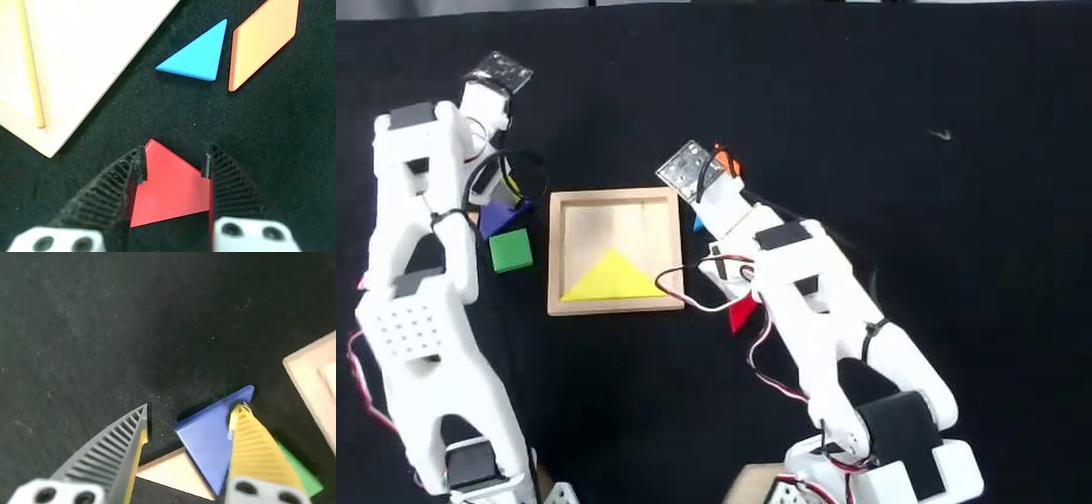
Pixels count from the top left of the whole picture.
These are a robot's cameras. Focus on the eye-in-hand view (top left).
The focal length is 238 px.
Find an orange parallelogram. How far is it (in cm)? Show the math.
Position in the image: (262, 39)
Opposite edges: (242, 22), (273, 55)
Apparent span = √((273 - 242)² + (55 - 22)²) = 45 px
Physical span ≈ 2.6 cm
Depth = focal length × physical span / apparent span = 238 × 2.6 / 45 = 13.8 cm
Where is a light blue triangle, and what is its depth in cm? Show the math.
Position in the image: (197, 55)
Opposite edges: (190, 42), (215, 79)
Apparent span = √((215 - 190)² + (79 - 42)²) = 45 px
Physical span ≈ 2.4 cm
Depth = focal length × physical span / apparent span = 238 × 2.4 / 45 = 12.7 cm
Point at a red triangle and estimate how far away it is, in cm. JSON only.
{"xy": [168, 191], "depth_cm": 14.2}
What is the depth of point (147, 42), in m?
0.134
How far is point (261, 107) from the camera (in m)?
0.150
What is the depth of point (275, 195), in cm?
16.0
